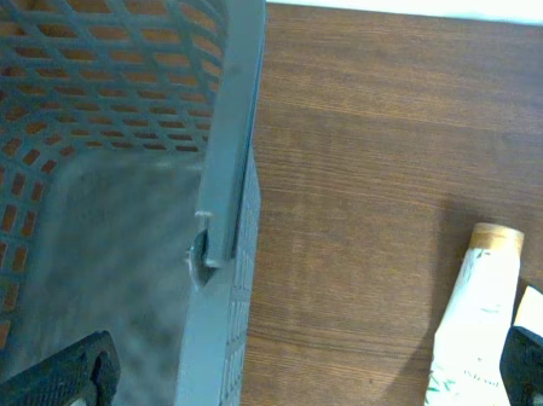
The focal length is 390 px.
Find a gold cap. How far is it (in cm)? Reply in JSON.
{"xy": [495, 237], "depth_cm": 38.6}
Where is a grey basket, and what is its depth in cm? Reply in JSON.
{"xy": [73, 237], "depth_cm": 40.6}
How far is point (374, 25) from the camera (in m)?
0.50
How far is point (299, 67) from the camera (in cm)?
49.1
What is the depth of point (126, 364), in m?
0.37
